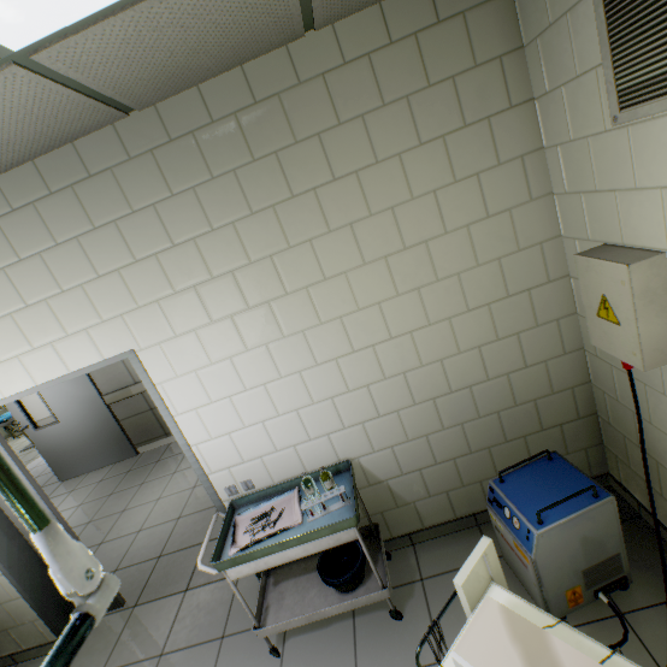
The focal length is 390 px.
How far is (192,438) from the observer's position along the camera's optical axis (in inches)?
104

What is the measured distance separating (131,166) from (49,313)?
3.43 feet

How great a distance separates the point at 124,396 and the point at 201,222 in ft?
16.0

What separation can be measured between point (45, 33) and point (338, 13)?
126 cm

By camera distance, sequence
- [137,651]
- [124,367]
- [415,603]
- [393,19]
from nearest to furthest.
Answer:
[393,19] → [415,603] → [137,651] → [124,367]

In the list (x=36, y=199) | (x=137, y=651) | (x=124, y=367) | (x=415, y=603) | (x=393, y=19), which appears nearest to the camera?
(x=393, y=19)

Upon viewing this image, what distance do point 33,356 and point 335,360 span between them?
6.30ft

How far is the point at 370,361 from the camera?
247cm

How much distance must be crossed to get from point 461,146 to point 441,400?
154 cm

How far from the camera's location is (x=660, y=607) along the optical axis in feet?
6.63

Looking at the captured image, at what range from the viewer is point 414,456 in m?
2.70

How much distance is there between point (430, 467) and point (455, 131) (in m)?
2.14

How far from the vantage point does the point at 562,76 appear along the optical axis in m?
1.73

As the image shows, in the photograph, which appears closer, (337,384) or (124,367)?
(337,384)

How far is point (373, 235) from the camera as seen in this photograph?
2.22 metres

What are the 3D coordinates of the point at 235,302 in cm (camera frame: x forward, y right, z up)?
(235, -60, 19)

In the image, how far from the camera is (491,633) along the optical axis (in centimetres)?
118

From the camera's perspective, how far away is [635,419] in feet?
7.12

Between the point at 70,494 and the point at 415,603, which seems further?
the point at 70,494

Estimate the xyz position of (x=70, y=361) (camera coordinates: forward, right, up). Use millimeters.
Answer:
(2478, -1677, -179)

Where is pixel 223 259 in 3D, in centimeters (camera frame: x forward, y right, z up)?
(227, -65, 44)

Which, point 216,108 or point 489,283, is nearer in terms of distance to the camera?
point 216,108

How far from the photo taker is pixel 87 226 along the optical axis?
222 cm
